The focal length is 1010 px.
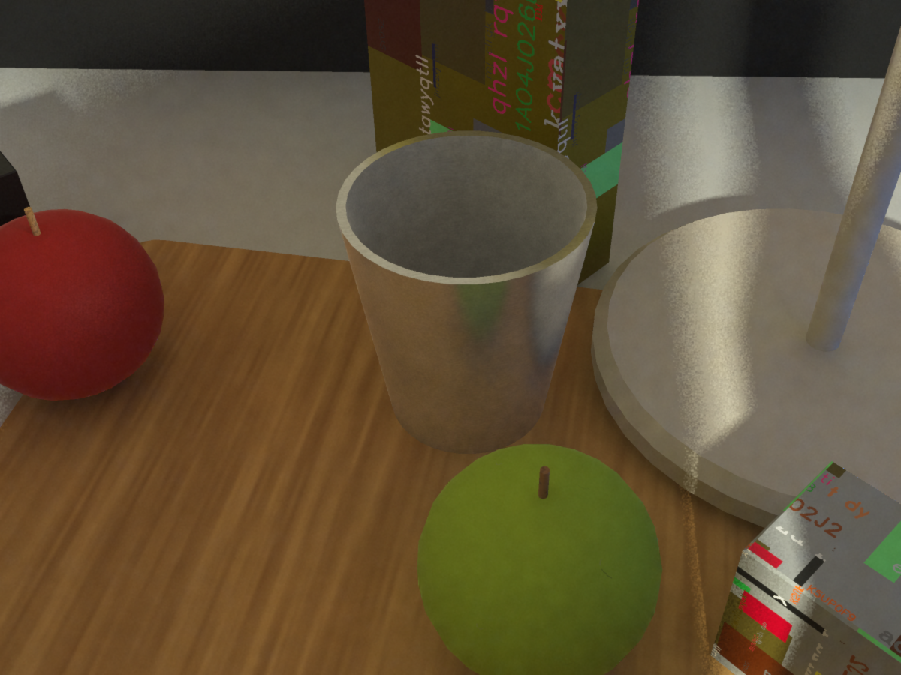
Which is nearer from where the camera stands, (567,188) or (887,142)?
(887,142)

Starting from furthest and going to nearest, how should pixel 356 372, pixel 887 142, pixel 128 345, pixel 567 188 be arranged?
pixel 356 372 > pixel 128 345 > pixel 567 188 > pixel 887 142

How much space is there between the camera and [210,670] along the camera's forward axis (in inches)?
11.61

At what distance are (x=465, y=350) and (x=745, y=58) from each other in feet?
1.02

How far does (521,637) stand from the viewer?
0.25 m

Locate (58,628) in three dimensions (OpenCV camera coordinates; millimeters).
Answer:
(-119, 88, 306)

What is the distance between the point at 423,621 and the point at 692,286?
6.60 inches

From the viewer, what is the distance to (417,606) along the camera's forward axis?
309 mm

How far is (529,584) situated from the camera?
0.25 metres

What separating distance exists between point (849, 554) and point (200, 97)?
40.8 cm

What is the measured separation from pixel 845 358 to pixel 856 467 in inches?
2.00

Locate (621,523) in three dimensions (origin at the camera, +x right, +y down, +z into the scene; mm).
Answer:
(44, 48, 261)

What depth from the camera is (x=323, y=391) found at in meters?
0.38

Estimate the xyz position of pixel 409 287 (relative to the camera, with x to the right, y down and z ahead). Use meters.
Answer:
(-0.012, -0.014, 0.290)

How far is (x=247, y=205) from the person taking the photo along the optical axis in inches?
18.27

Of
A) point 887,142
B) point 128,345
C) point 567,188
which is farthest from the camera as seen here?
point 128,345

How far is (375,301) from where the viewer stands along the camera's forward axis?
0.31 m

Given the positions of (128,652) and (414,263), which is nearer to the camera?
(128,652)

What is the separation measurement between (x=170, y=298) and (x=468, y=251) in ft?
0.43

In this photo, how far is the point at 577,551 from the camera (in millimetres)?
252

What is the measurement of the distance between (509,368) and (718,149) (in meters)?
0.23

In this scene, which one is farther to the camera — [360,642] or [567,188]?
[567,188]

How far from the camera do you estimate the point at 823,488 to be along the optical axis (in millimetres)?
272
